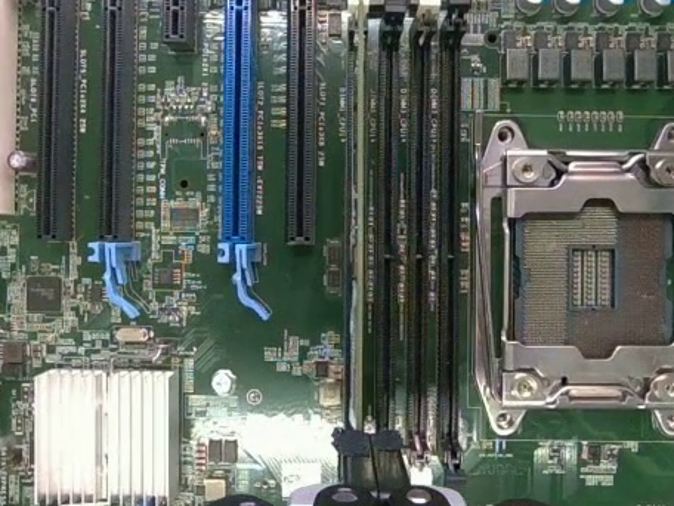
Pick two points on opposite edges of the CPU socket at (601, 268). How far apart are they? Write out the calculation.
Real size ≈ 8.3 cm
Edges: (600, 408), (602, 151)
Size in the image = √((602 − 600)² + (408 − 151)²) = 257 px
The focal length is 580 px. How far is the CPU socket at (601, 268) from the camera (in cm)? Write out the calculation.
Distance from the camera = focal length × real size ÷ size in the image = 580 × 8.3 ÷ 257 = 18.7 cm
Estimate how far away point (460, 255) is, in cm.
19.1
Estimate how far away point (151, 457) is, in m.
0.19
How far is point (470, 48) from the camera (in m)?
0.19
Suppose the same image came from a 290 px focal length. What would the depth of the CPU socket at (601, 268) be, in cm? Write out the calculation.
Distance from the camera = focal length × real size ÷ size in the image = 290 × 8.3 ÷ 257 = 9.4 cm
